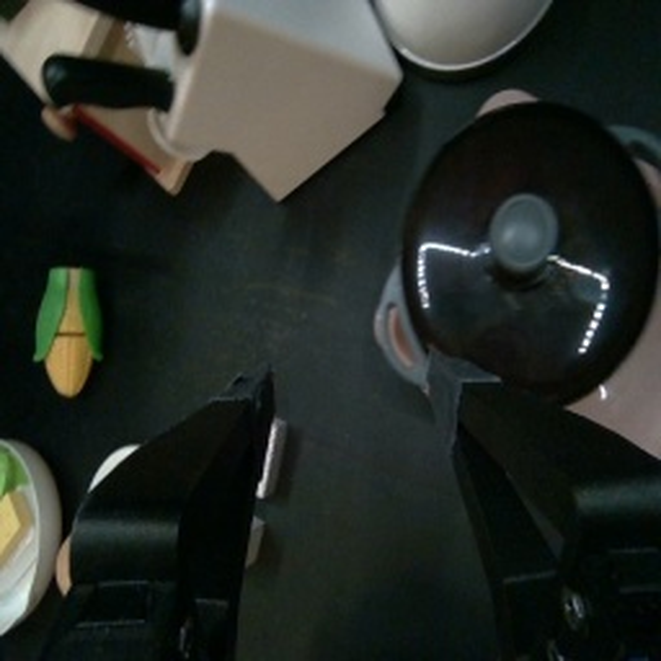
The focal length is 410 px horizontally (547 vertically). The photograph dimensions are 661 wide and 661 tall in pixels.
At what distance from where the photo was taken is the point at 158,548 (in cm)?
7.0

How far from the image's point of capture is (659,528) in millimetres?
71

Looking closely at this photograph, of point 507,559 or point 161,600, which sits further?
point 507,559

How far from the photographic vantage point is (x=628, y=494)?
2.81 inches

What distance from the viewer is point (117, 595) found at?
0.070 meters

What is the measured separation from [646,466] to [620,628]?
0.93 inches

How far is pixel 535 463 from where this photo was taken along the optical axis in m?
0.083

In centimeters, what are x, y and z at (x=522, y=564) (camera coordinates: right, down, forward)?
(4.9, 4.4, 10.2)

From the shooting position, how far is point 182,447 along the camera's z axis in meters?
0.090

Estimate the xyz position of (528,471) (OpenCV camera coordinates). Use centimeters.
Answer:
(4.3, 2.2, 8.7)

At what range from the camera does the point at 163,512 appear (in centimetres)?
7.2

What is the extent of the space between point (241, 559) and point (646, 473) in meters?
0.093

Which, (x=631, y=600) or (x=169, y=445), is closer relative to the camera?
(x=631, y=600)

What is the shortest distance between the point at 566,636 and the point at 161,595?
76 millimetres

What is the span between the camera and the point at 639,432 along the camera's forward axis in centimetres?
21.9

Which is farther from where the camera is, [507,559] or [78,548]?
[507,559]
